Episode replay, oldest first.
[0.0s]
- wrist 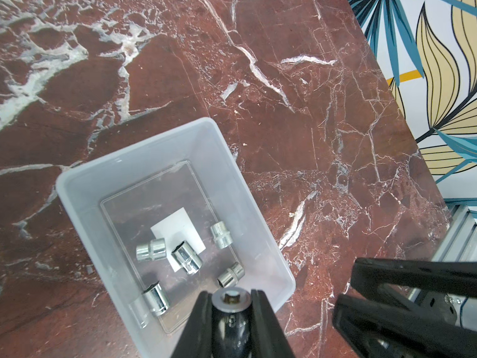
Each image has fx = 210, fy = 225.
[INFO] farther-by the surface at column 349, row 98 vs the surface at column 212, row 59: 11 cm.
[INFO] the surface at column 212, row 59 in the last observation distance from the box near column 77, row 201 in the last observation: 22 cm.
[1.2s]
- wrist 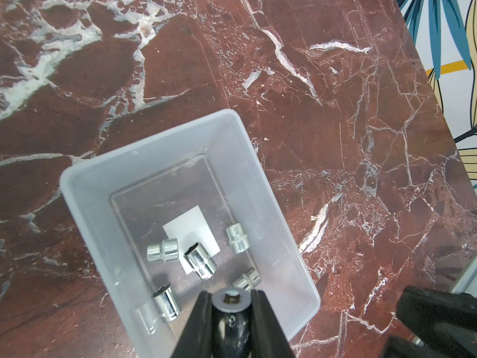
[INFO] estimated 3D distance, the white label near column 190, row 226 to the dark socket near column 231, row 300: 12 cm.
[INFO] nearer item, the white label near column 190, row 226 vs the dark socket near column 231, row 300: The dark socket.
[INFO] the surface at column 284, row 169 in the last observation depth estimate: 24 cm.
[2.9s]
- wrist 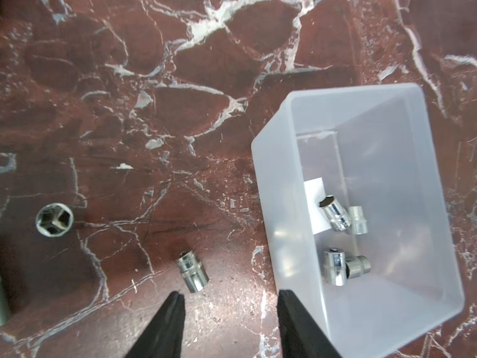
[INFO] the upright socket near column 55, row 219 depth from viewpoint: 12 cm.
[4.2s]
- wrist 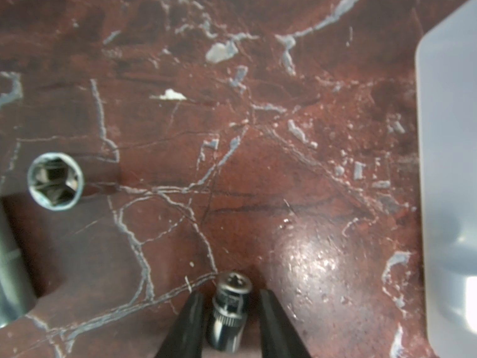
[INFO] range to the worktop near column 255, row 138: 9 cm.
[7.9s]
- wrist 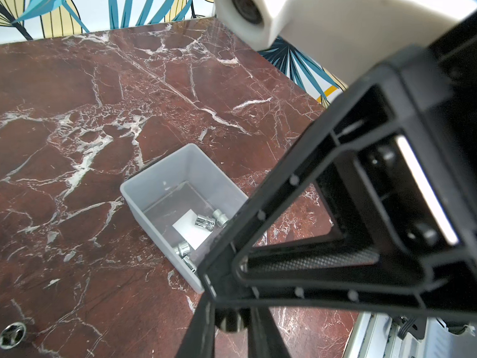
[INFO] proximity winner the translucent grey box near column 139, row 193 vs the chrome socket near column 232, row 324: The chrome socket.
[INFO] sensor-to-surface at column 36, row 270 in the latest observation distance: 22 cm.
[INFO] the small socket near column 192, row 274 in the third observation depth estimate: 16 cm.
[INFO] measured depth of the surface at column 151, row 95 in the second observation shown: 20 cm.
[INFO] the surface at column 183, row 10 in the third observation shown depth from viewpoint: 17 cm.
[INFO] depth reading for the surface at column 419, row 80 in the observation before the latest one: 9 cm.
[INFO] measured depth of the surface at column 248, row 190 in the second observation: 17 cm.
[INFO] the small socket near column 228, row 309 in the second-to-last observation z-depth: 9 cm.
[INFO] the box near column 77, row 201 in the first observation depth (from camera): 13 cm.
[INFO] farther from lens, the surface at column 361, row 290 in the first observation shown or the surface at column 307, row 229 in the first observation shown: The surface at column 307, row 229 in the first observation shown.
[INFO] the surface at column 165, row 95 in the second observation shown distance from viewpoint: 20 cm.
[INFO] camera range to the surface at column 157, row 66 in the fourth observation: 9 cm.
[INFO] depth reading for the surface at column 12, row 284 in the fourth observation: 8 cm.
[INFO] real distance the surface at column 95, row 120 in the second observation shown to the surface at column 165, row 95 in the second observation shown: 6 cm.
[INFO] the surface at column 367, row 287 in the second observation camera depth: 27 cm.
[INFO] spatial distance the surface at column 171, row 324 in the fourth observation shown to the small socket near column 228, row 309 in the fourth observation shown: 3 cm.
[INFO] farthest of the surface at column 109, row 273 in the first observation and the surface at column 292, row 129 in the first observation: The surface at column 292, row 129 in the first observation.
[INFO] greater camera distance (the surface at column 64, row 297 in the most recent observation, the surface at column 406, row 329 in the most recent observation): The surface at column 406, row 329 in the most recent observation.
